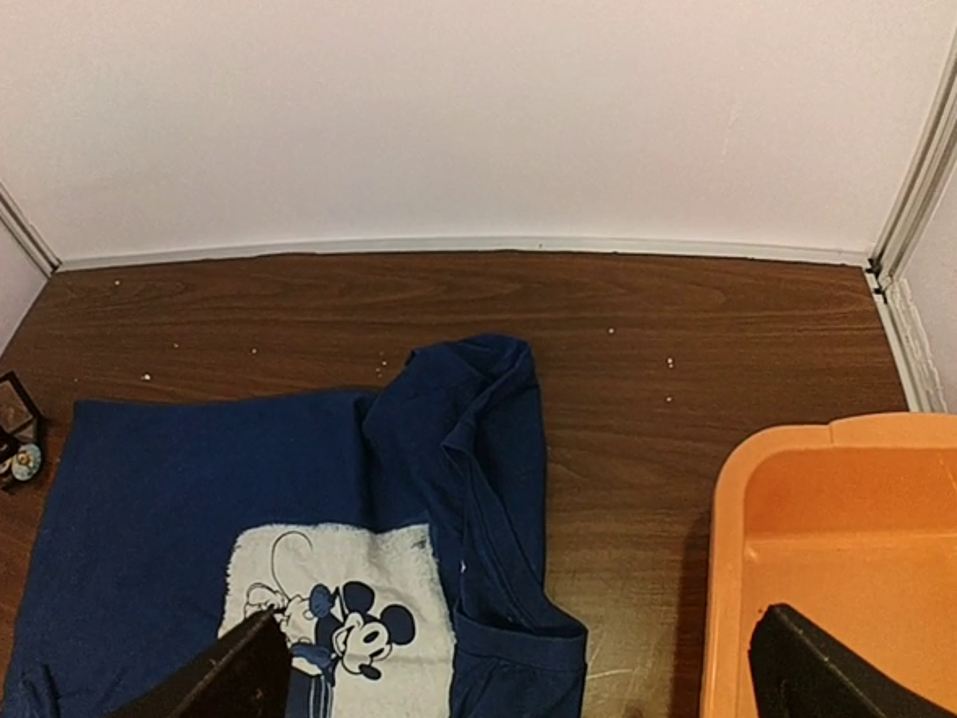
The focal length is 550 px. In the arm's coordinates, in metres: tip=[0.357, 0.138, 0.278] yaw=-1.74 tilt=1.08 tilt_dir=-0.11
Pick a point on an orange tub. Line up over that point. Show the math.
Orange tub: pixel (874, 521)
Spot straight below the gripper: (567, 700)
Offset right in the picture: about 0.225 m
Offset up in the picture: about 0.089 m
Picture right, in the arm's axes = (cos(yaw), sin(yaw)) = (cos(-1.74), sin(-1.74)) = (-0.168, -0.986)
Picture up, in the arm's axes = (-sin(yaw), cos(yaw)) = (0.986, -0.168)
Move = offset right * picture right + offset up * picture up = 0.225 * (-0.168, -0.986) + 0.089 * (0.986, -0.168) = (0.050, -0.237) m
Target = tip + move = (0.357, 0.138) + (0.050, -0.237) = (0.407, -0.099) m
Distance to move = sqrt(0.050^2 + (-0.237)^2) = 0.242 m
Lined up before moving (within 0.02 m)? 0.242 >= 0.02, so no
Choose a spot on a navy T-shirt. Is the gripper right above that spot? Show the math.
Navy T-shirt: pixel (371, 516)
Spot straight below the gripper: (567, 700)
Offset right in the picture: about -0.135 m
Offset up in the picture: about 0.130 m
Picture right, in the arm's axes = (cos(yaw), sin(yaw)) = (cos(-1.74), sin(-1.74)) = (-0.168, -0.986)
Picture up, in the arm's axes = (-sin(yaw), cos(yaw)) = (0.986, -0.168)
Move = offset right * picture right + offset up * picture up = -0.135 * (-0.168, -0.986) + 0.130 * (0.986, -0.168) = (0.151, 0.111) m
Target = tip + move = (0.357, 0.138) + (0.151, 0.111) = (0.508, 0.249) m
Distance to move = sqrt(0.151^2 + 0.111^2) = 0.187 m
Lined up (within 0.02 m)? 0.187 >= 0.02, so no
